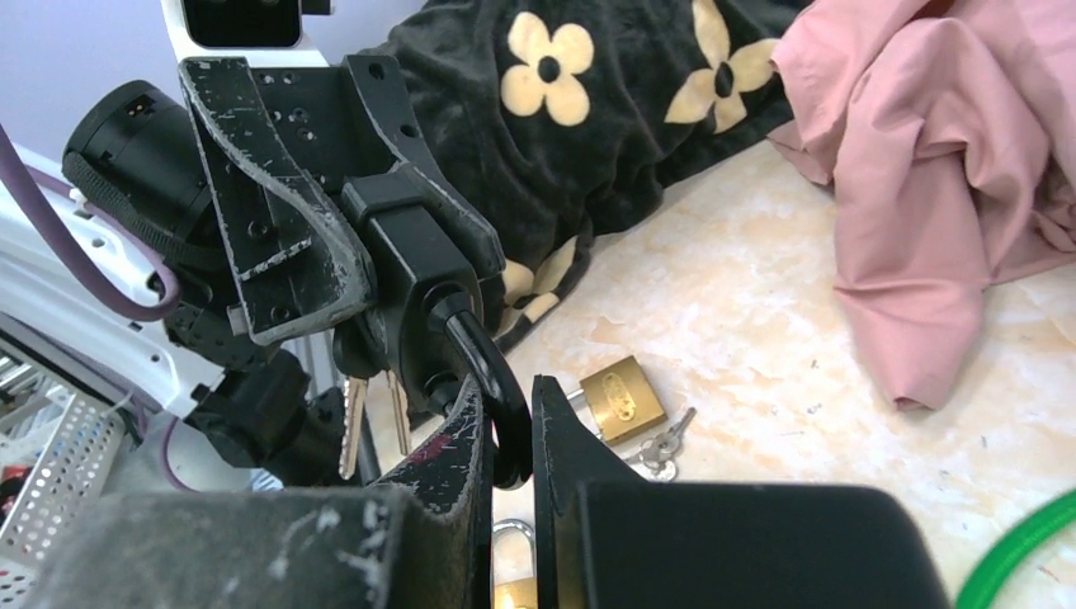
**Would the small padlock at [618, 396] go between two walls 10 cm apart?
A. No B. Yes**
B. Yes

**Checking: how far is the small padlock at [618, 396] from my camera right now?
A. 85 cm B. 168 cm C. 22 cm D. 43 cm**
D. 43 cm

